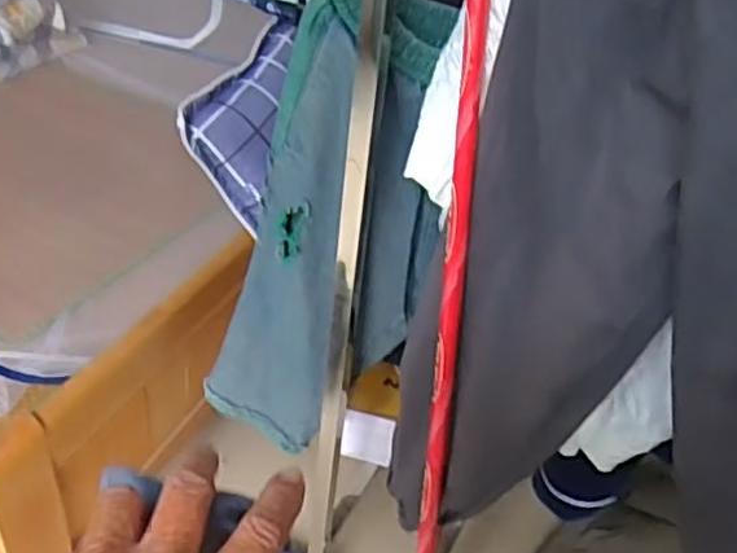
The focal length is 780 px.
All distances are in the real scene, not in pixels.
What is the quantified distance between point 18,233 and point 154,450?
46.1 cm

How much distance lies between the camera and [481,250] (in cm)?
77.8

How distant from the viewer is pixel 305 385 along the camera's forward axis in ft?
3.50

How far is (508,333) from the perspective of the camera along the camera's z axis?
774 mm

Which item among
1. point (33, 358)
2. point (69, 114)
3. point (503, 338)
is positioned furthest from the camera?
point (69, 114)

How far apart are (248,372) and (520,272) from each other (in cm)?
48.6

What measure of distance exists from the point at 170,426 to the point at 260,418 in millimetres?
209

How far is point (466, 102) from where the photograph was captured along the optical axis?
0.73 meters

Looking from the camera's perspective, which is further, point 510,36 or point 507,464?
point 507,464

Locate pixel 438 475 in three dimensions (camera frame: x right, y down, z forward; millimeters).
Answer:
(80, 228, 901)

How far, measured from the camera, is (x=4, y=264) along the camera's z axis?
4.206ft

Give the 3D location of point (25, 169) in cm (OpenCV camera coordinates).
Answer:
(-65.8, -20.6, 147.8)

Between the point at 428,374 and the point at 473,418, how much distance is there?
68mm

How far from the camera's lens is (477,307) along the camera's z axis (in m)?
0.80

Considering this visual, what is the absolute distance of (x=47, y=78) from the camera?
67.24 inches

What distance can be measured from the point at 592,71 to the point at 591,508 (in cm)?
75.9

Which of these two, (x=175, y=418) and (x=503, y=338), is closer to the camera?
(x=503, y=338)

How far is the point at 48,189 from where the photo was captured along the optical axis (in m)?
1.44

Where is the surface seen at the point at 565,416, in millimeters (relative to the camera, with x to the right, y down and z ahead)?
(192, 137, 775)

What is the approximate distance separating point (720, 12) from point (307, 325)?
60.8cm

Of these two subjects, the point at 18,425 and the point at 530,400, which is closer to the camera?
the point at 530,400

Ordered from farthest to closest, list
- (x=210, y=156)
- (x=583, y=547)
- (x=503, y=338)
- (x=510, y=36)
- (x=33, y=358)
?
1. (x=583, y=547)
2. (x=210, y=156)
3. (x=33, y=358)
4. (x=503, y=338)
5. (x=510, y=36)

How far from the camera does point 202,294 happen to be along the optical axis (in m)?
1.21
